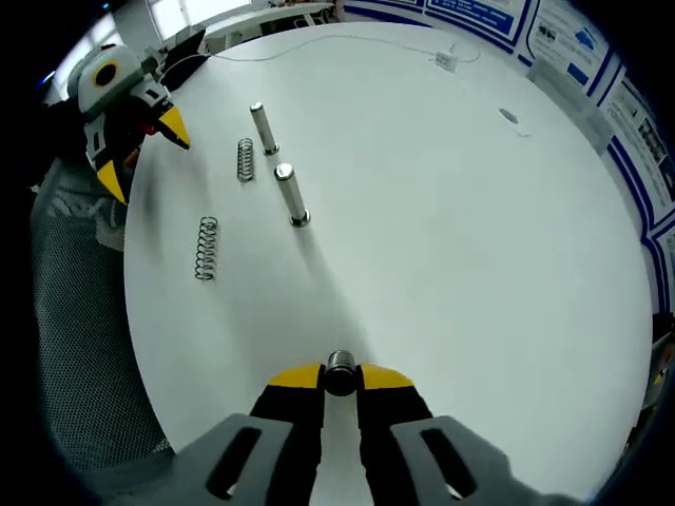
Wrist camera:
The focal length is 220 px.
(1) Work out how far the surface at column 235, row 219 is from the camera's viewpoint. (Unit: m) A rough figure will do. Answer in a sentence.
Solution: The estimated depth of the surface at column 235, row 219 from the camera is 0.17 meters.
(2) Work out how far the surface at column 410, row 130 is from the camera's viewpoint. (Unit: m) A rough figure will do. Answer in a sentence.
Solution: The estimated depth of the surface at column 410, row 130 from the camera is 0.21 meters.
(3) Work out how far the surface at column 393, row 294 is from the camera's viewpoint. (Unit: m) A rough figure will do. Answer in a sentence.
Solution: The estimated depth of the surface at column 393, row 294 from the camera is 0.15 meters.
